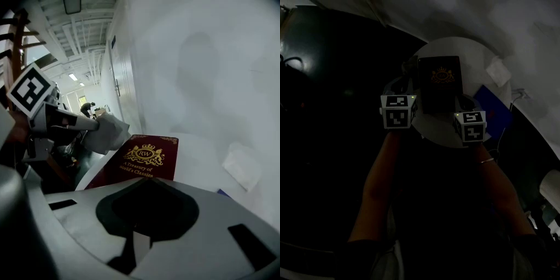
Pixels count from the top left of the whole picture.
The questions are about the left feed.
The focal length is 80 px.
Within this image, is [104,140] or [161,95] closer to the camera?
[104,140]

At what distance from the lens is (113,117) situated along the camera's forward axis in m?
0.22

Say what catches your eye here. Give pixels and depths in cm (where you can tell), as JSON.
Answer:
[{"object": "book", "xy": [144, 155], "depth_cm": 19.3}, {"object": "white folded tissue", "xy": [241, 163]}, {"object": "cloth", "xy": [109, 134], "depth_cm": 19.9}]

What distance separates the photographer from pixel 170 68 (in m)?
0.34

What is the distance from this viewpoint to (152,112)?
692 millimetres

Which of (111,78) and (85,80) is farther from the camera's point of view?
(85,80)

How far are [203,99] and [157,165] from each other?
1.108 feet

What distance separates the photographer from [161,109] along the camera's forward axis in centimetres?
55.8

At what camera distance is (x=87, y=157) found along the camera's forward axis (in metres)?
1.42

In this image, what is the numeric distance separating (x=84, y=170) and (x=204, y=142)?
1484 millimetres

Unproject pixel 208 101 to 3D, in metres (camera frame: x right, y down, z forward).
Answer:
(0.276, -0.158, 0.248)

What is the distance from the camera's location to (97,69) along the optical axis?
111.61 inches

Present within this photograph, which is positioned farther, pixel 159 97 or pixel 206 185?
pixel 159 97

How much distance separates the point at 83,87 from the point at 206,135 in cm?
591.8

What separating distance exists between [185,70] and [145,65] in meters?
0.38

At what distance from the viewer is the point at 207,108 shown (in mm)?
265

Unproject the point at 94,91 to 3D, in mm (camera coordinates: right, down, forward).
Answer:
(-2639, -2738, 4048)

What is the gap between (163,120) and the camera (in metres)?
0.59
